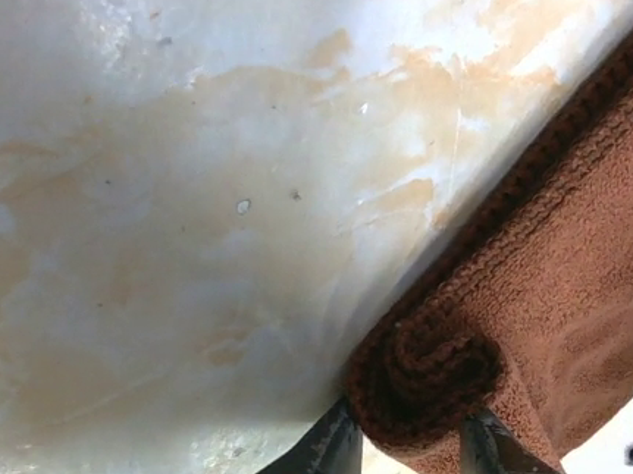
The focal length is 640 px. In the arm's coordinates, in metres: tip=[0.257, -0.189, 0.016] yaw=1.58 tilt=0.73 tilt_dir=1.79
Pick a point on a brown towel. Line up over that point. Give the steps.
Brown towel: pixel (545, 316)
Where the gripper would land: (407, 412)
Offset right in the picture: about 0.047 m
Offset up in the picture: about 0.005 m
Picture right, in the arm's axes = (cos(yaw), sin(yaw)) = (cos(1.58), sin(1.58)) = (-0.009, 1.000)
Picture up, in the arm's axes = (-sin(yaw), cos(yaw)) = (-1.000, -0.009)
Move = offset right * picture right + offset up * picture up = 0.047 * (-0.009, 1.000) + 0.005 * (-1.000, -0.009) = (-0.005, 0.047) m
Goal = tip + move = (0.257, -0.189) + (-0.005, 0.047) = (0.252, -0.142) m
Distance to move = sqrt((-0.005)^2 + 0.047^2) = 0.047 m
Lined up to begin with (within 0.02 m)? 0.047 >= 0.02, so no
